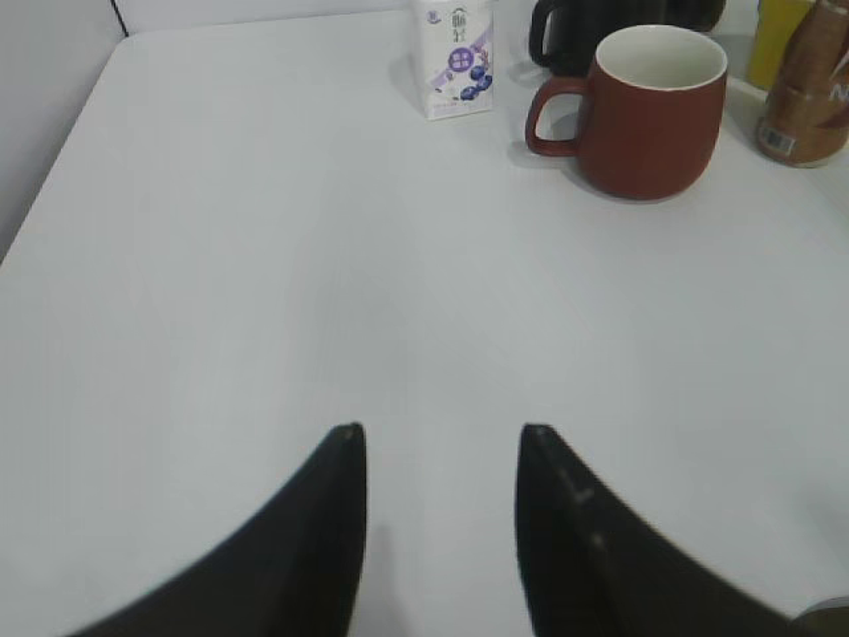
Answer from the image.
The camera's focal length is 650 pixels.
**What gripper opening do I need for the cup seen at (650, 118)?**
roughly 4.2 inches

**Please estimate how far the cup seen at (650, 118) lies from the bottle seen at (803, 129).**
roughly 4.5 inches

